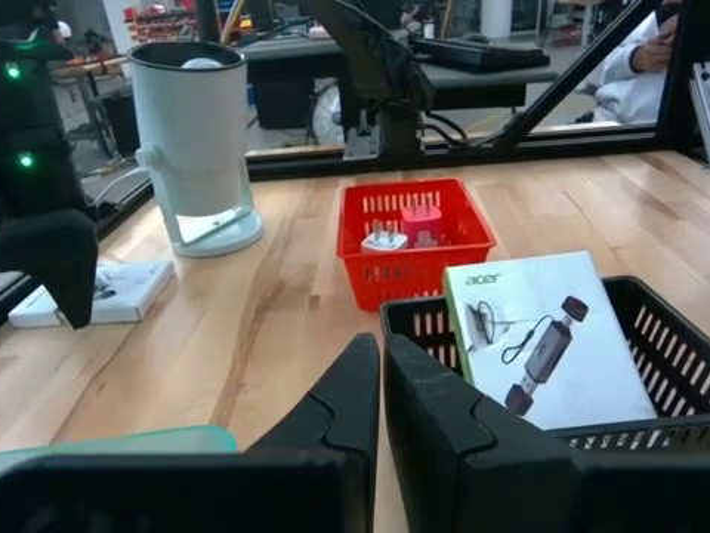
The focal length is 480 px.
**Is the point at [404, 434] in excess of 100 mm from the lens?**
No

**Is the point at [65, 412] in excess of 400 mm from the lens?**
No

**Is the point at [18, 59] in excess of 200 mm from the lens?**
Yes

